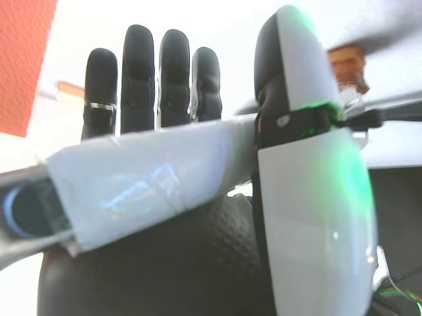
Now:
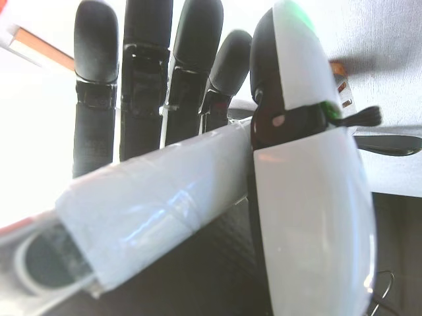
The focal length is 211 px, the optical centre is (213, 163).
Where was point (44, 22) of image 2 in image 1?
[77, 72]
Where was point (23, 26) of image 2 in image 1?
[63, 79]
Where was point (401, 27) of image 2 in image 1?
out of view
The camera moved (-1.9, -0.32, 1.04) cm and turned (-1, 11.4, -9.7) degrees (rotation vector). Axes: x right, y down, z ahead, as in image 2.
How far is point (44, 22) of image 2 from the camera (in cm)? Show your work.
In image 1: (77, 72)
Lens distortion: too large to triangulate
Depth ≈ 19.2 cm
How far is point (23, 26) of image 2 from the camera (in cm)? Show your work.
In image 1: (63, 79)
Lens distortion: too large to triangulate
Depth ≈ 20.0 cm
